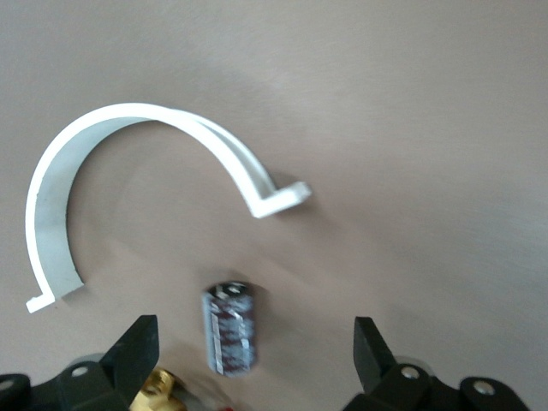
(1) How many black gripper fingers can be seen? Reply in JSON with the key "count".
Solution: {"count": 2}
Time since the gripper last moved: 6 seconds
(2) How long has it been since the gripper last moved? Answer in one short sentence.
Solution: It has been 6 seconds since the gripper last moved.
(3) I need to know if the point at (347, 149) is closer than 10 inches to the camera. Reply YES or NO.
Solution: YES.
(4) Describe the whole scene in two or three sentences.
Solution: A plain grey-brown surface is seen from a camera near a gripper. A white curved piece and a small dark cylinder lie on it. Black gripper parts and a bit of gold-coloured metal show along the bottom edge.
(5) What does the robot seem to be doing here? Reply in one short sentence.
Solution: The gripper seems to be getting ready to pick up a small part from the surface.
